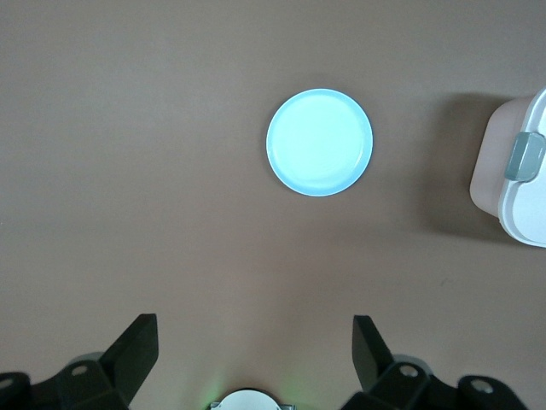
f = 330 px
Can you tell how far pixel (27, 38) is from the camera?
Pixel (27, 38) lies at roughly 58 cm from the camera.
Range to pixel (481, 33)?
The z-distance from the camera to pixel (481, 33) is 55 cm.
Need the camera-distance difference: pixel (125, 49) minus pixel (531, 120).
The depth of pixel (125, 49) exceeds that of pixel (531, 120) by 14 cm.
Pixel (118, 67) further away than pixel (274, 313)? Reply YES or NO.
NO
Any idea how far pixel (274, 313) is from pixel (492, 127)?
The straight-line distance between pixel (274, 313) and pixel (492, 127) is 52 cm.
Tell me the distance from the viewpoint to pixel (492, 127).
The distance between the lens and pixel (492, 127) is 55 cm.
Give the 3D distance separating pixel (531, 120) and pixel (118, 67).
A straight line from pixel (531, 120) to pixel (118, 67) would be 65 cm long.
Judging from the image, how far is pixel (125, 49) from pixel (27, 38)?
The distance from pixel (125, 49) to pixel (27, 38) is 17 cm.
